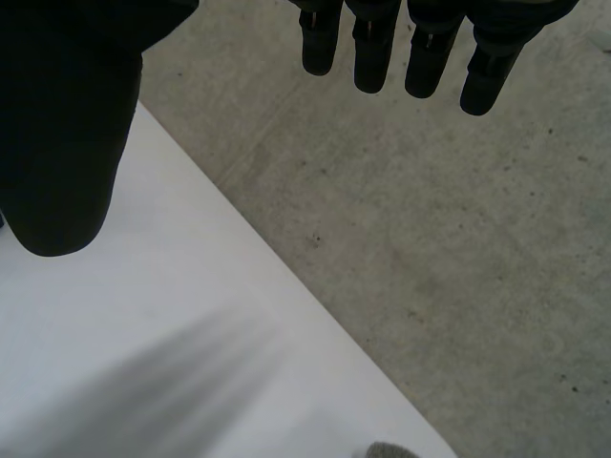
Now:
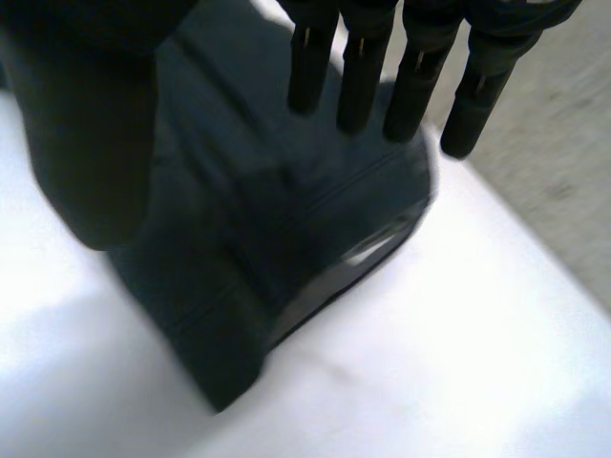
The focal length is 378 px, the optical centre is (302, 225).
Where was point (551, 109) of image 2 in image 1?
[302, 174]
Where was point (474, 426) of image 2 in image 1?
out of view
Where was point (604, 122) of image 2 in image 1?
[337, 186]
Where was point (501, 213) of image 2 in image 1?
[270, 261]
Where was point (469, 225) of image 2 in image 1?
[226, 277]
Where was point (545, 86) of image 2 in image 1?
[297, 155]
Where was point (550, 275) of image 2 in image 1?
[306, 313]
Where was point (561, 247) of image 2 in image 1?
[320, 288]
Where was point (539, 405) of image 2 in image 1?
[256, 436]
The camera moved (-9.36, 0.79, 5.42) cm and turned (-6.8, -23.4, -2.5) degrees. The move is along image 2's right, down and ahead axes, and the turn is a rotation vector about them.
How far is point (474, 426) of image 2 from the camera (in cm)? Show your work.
In image 1: out of view, so can't triangulate
Estimated depth ≈ 24.5 cm
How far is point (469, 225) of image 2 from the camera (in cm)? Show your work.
In image 1: (226, 277)
Lens distortion: small
With the camera's turn undone = (226, 277) rotated by (6.8, 23.4, 2.5) degrees = (381, 231)
Parallax in x = 381 - 469 = -88 px
Pixels from centre = 381 - 302 = 79 px
Depth = (focal length * move right - pixels from centre * move ahead) / parallax = (378 * (-9.36) - 79 * 5.42) / (-88) = (-3538.08 - 428.18) / (-88) = -3966.26 / (-88) = 45.1 cm
